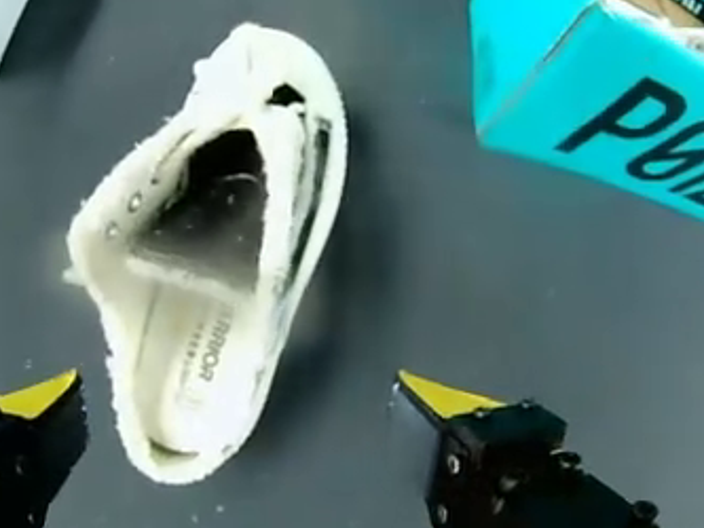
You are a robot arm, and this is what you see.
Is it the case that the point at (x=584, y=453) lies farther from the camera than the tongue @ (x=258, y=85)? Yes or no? yes
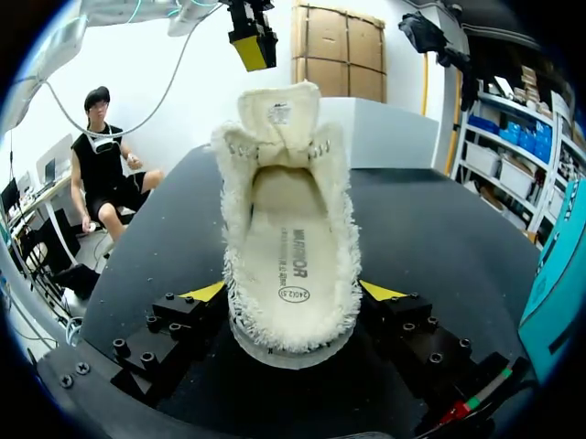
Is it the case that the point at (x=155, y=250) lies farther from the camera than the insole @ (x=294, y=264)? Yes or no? yes
